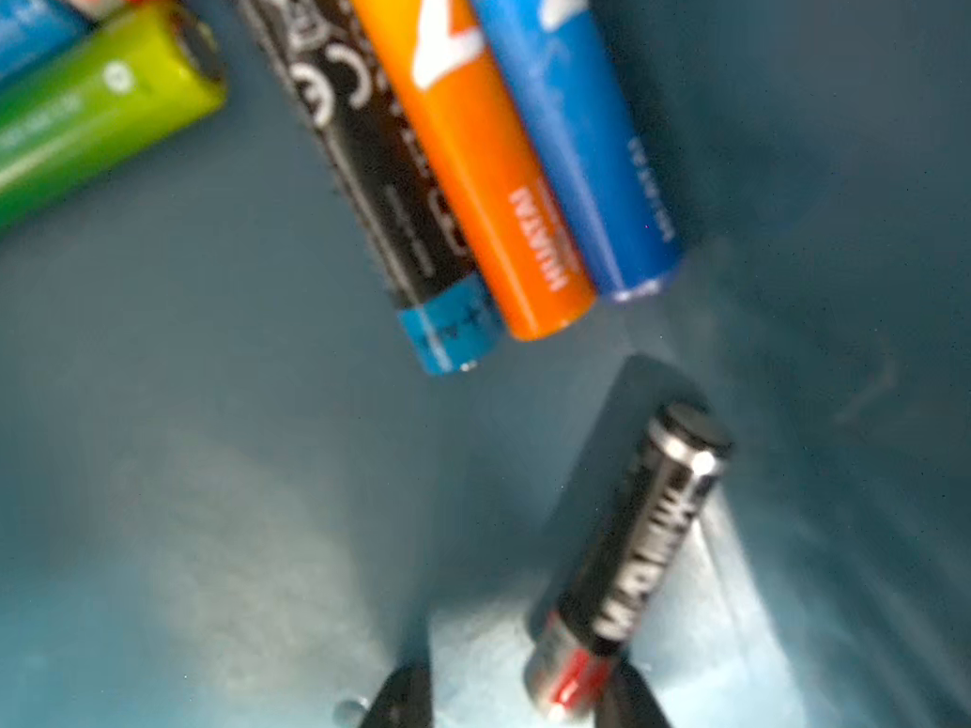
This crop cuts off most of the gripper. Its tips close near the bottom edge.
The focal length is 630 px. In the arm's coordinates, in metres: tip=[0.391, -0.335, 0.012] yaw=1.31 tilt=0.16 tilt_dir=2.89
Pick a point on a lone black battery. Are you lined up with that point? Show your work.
Lone black battery: at (638, 556)
Spot straight below the gripper: (522, 697)
Gap right in the image ≈ 0.015 m
Gap up in the image ≈ 0.028 m
Image right, in the arm's axes = (cos(yaw), sin(yaw)) = (cos(1.31), sin(1.31)) = (0.258, 0.966)
Image up, in the arm's axes = (-sin(yaw), cos(yaw)) = (-0.966, 0.258)
Move = gap right × image right + gap up × image up = 0.015 × (0.258, 0.966) + 0.028 × (-0.966, 0.258) = (-0.023, 0.022) m
Target = tip + move = (0.391, -0.335) + (-0.023, 0.022) = (0.368, -0.313) m
Distance to move = √((-0.023)² + 0.022²) = 0.032 m
Lined up (within 0.02 m)? 0.032 ≥ 0.02, so no
